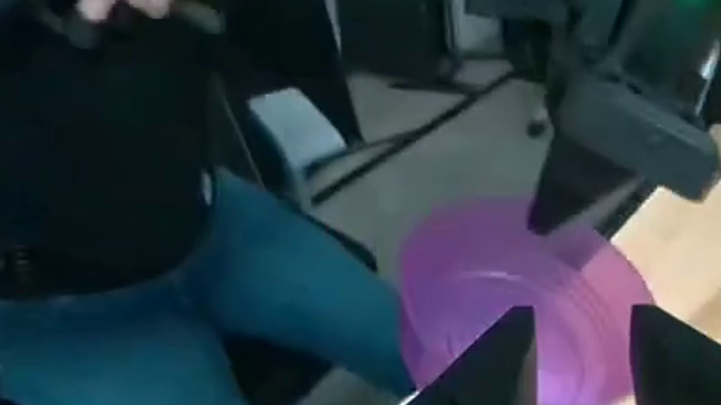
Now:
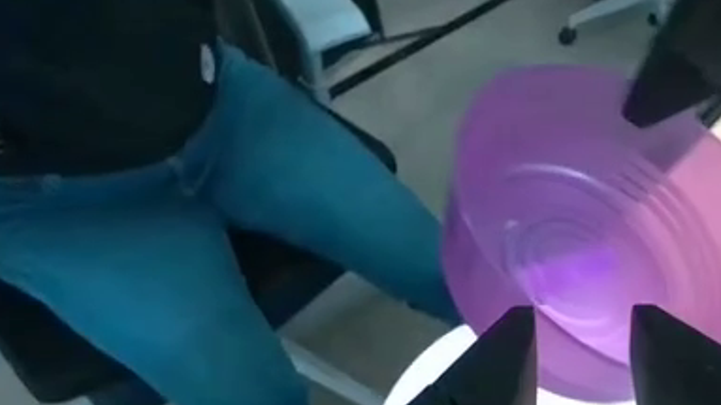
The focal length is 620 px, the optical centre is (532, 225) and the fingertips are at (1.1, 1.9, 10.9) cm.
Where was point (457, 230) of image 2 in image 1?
[409, 330]
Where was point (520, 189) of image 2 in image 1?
[459, 291]
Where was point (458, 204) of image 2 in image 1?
[407, 309]
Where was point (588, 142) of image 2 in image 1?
[511, 250]
